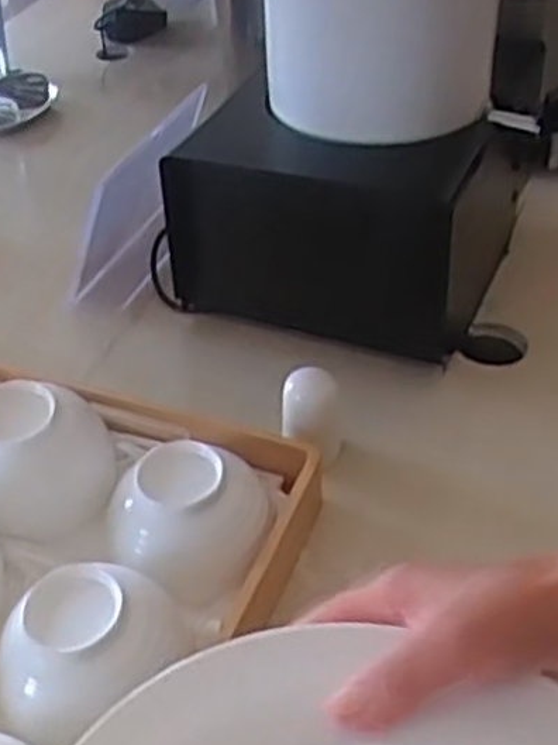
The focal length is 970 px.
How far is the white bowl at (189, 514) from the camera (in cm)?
63.8
